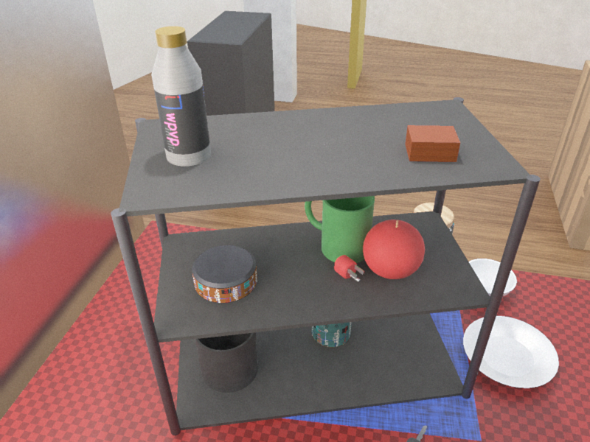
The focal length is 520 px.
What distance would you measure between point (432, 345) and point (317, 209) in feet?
4.818

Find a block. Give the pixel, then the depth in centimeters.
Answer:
(432, 144), 57.5 centimeters

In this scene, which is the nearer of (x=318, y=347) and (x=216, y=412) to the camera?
(x=216, y=412)

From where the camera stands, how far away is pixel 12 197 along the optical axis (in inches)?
30.38

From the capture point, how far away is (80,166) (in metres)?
0.923

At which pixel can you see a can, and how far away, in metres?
(225, 274), 0.672 metres

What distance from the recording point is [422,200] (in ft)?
7.721

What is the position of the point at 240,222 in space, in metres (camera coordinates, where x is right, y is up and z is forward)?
(-0.236, -0.005, 2.232)

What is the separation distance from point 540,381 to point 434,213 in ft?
0.988

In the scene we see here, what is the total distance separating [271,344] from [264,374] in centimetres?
6.1

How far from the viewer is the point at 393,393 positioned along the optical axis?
789 millimetres

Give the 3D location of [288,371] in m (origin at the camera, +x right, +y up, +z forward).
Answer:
(-0.010, -0.239, 0.822)

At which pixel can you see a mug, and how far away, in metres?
(344,226), 0.699 metres

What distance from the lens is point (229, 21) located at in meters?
2.132

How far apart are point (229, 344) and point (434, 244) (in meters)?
0.368

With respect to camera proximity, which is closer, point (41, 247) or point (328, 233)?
point (328, 233)

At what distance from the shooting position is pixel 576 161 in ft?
6.959

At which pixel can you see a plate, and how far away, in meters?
[514, 353], 0.850 meters

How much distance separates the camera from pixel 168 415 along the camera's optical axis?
2.338ft

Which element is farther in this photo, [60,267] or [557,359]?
[60,267]

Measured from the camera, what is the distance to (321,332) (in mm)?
842
